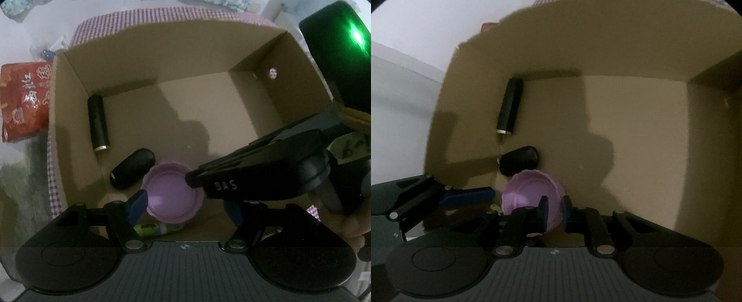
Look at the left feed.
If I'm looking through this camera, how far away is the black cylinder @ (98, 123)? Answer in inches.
The depth is 7.7in.

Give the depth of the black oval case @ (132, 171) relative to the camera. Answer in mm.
About 194mm from the camera.

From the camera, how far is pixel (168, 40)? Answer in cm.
It's roughly 16.0cm from the lens.

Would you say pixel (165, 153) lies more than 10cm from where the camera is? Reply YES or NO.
YES

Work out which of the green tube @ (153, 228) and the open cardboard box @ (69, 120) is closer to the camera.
The open cardboard box, by the look of it.

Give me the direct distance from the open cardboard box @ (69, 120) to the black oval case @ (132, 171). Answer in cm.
roughly 9.2cm

